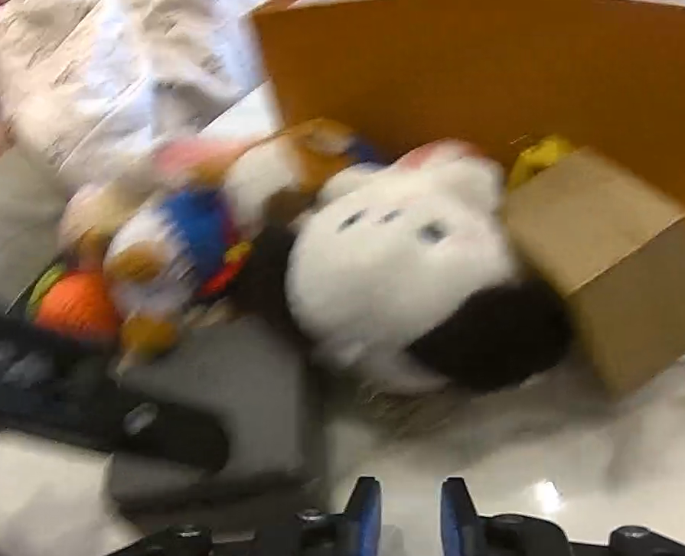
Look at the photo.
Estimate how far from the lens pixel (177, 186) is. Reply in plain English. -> The distance from the camera to pixel (177, 186) is 26.0 cm.
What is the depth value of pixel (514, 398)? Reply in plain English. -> The distance from the camera to pixel (514, 398) is 20.8 cm.
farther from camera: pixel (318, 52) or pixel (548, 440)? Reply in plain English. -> Of pixel (318, 52) and pixel (548, 440), the one sitting further away is pixel (318, 52).
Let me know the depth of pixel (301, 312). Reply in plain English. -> Along the camera's viewing axis, pixel (301, 312) is 19.0 cm out.
